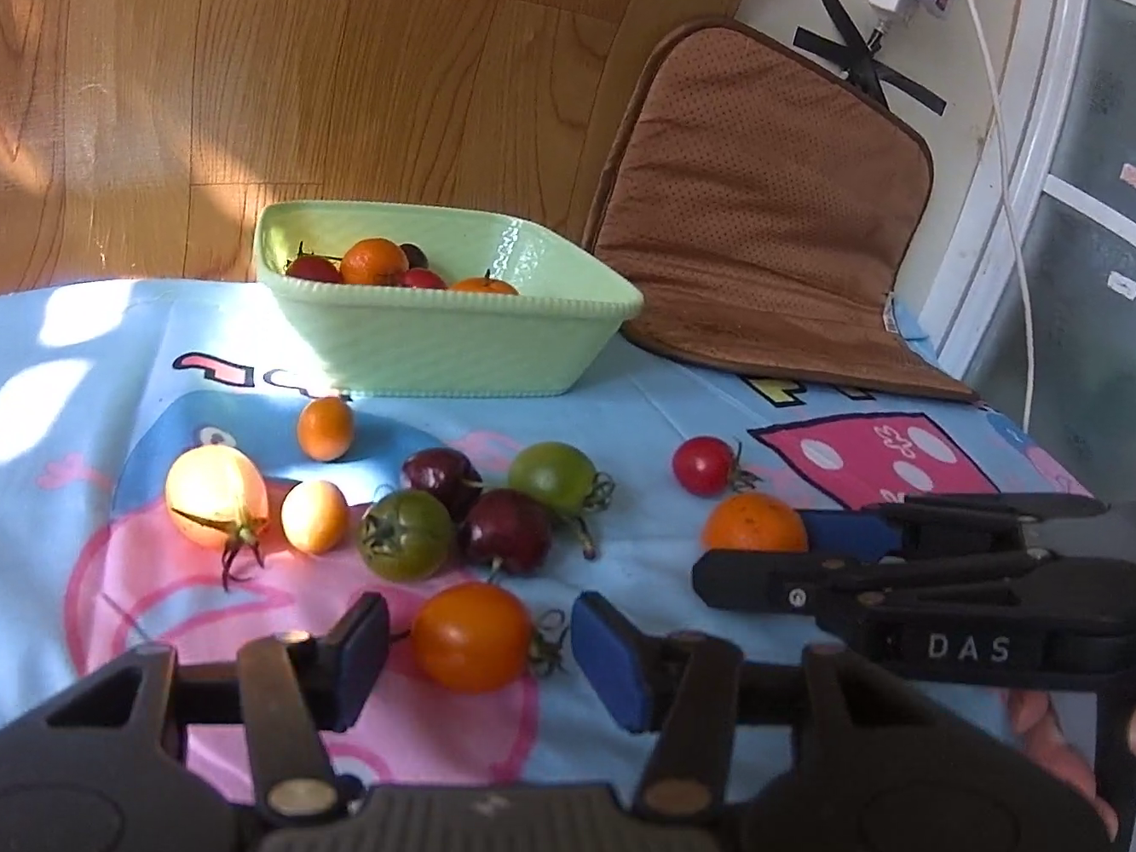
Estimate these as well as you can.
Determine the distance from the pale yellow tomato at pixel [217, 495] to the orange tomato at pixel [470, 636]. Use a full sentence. The segment joining the pale yellow tomato at pixel [217, 495] and the orange tomato at pixel [470, 636] has a length of 8.2 centimeters.
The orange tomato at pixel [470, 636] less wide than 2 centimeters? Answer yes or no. no
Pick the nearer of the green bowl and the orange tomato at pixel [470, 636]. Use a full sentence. Between the green bowl and the orange tomato at pixel [470, 636], the one closer to the camera is the orange tomato.
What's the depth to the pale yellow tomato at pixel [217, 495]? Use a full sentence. The depth at the pale yellow tomato at pixel [217, 495] is 16.8 centimeters.
